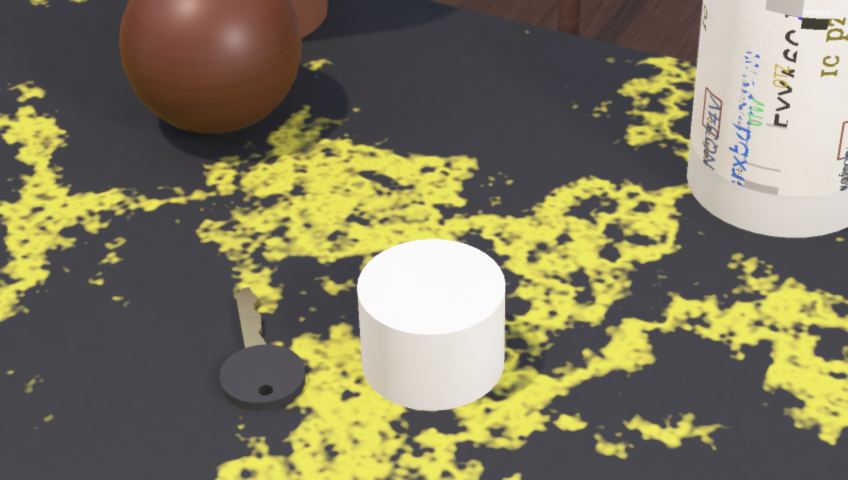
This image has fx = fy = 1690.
Question: Please tell me the depth of the cylinder at 432,324 as seen from the camera. Use centimetres. Format: JSON
Answer: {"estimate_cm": 42.5}

Question: What distance separates the cylinder at 432,324 from the key at 260,365 (centimetres)? Format: JSON
Answer: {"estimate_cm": 5.3}

Question: Identify the one closer to the camera: the spot at 683,89 or the key at 260,365. Format: JSON
Answer: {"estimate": "key at 260,365"}

Question: Say the depth of the spot at 279,362. Use centimetres. Format: JSON
Answer: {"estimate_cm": 44.9}

Question: What's the camera depth reading for the spot at 379,110 (centimetres)? Format: JSON
Answer: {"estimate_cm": 54.8}

Question: Could you work out the distance between the spot at 683,89 and the spot at 390,165 (centimetres)? Format: JSON
Answer: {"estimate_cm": 10.4}

